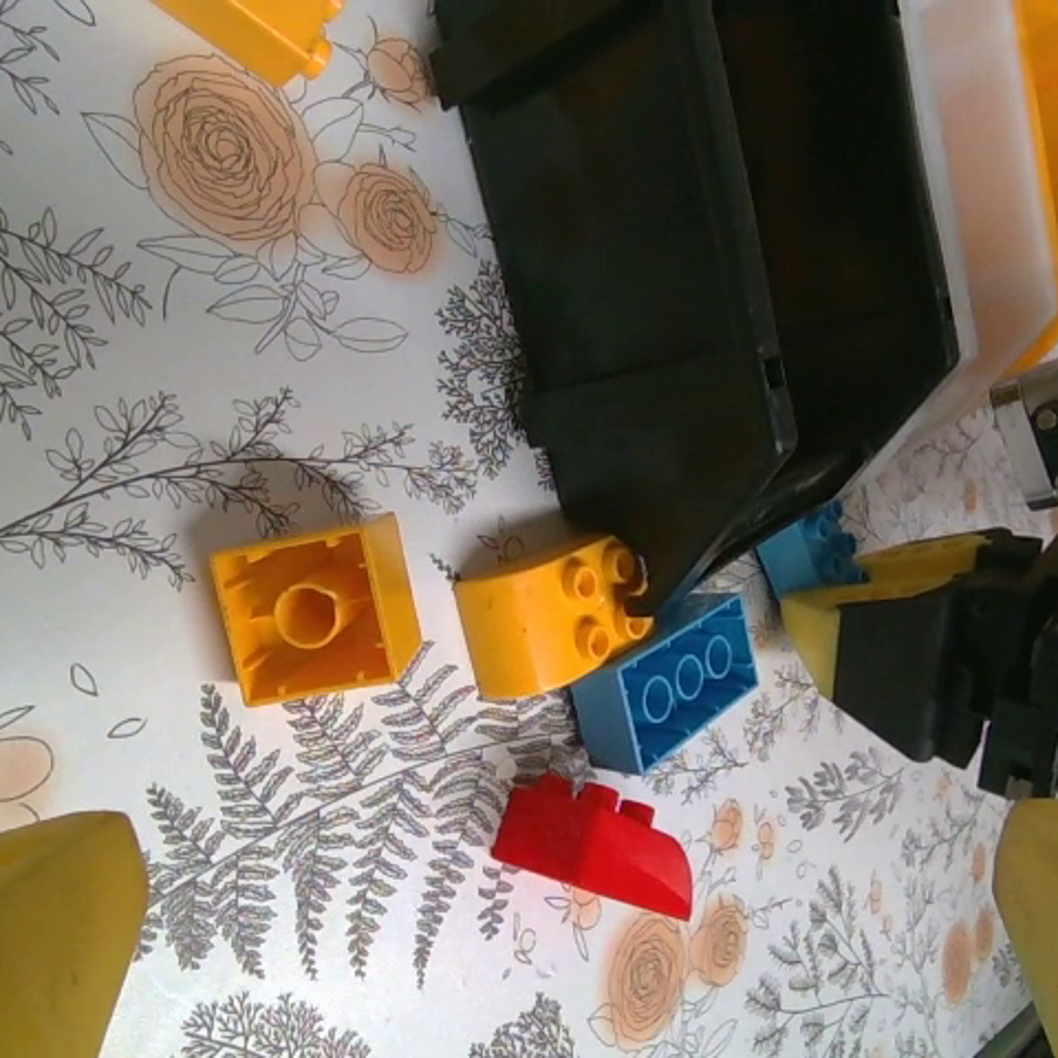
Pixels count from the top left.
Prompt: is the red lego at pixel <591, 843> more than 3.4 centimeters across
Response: Nope

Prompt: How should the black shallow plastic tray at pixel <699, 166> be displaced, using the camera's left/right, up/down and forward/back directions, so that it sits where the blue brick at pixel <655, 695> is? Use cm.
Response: 0.1 to the left, 12.3 down and 6.7 forward

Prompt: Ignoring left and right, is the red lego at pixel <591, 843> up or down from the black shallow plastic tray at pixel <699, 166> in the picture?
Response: down

